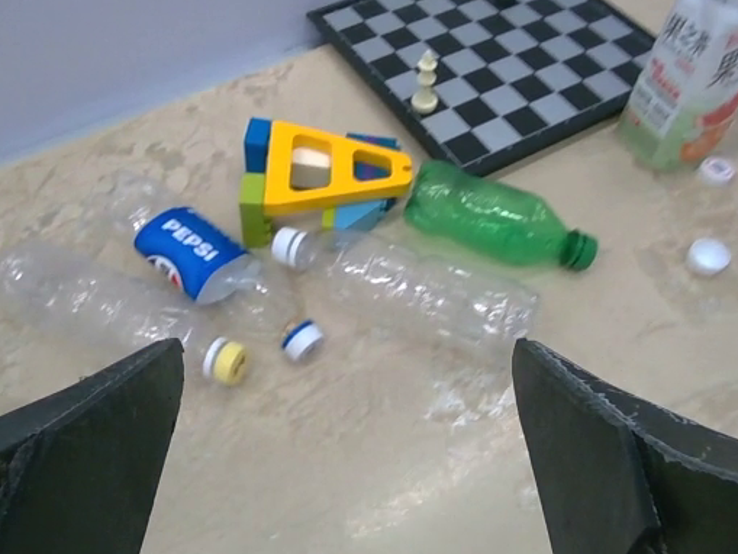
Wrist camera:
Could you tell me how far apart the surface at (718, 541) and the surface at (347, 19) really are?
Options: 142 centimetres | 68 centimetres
68 centimetres
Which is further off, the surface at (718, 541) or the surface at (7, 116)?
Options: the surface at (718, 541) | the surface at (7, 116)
the surface at (7, 116)
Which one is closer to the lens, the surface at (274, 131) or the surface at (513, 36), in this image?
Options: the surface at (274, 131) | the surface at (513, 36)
the surface at (274, 131)
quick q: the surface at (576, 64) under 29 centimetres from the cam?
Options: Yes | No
No
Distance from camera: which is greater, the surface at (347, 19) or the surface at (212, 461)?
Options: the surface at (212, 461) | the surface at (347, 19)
the surface at (347, 19)
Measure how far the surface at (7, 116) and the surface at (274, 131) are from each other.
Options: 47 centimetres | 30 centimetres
30 centimetres
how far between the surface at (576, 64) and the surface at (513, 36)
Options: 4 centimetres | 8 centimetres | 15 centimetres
8 centimetres
